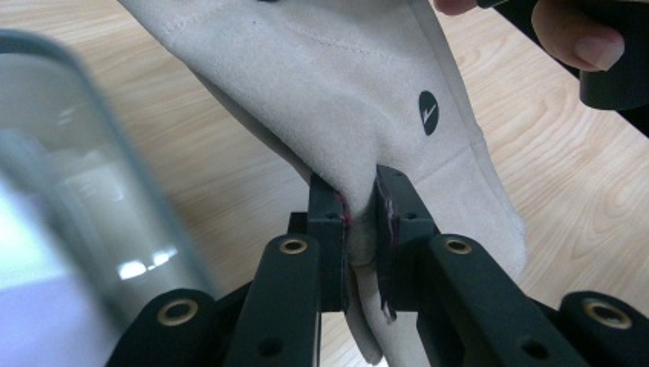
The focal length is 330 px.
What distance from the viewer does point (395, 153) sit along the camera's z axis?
112 mm

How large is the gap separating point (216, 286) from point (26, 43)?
16.2 cm

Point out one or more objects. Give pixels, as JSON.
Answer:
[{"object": "small round black logo", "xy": [429, 112]}]

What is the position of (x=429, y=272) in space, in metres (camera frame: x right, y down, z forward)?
(0.022, 0.019, 0.070)

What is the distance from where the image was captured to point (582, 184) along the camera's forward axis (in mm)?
332

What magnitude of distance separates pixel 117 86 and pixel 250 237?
0.551ft

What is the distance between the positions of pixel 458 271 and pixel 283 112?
5.8cm

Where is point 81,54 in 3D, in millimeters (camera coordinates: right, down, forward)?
(-202, -108, 274)

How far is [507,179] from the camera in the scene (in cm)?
31.2

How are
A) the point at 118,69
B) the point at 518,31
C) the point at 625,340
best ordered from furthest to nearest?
the point at 518,31 → the point at 118,69 → the point at 625,340

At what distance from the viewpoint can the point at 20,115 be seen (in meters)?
0.194

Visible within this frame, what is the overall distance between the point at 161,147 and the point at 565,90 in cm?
45.7

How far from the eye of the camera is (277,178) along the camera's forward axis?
0.258 m

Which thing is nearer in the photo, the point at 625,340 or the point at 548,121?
the point at 625,340

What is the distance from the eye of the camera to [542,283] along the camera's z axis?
0.265 metres

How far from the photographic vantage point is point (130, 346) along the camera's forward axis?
5.0 centimetres

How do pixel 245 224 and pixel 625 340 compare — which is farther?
pixel 245 224

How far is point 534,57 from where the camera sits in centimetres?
43.0
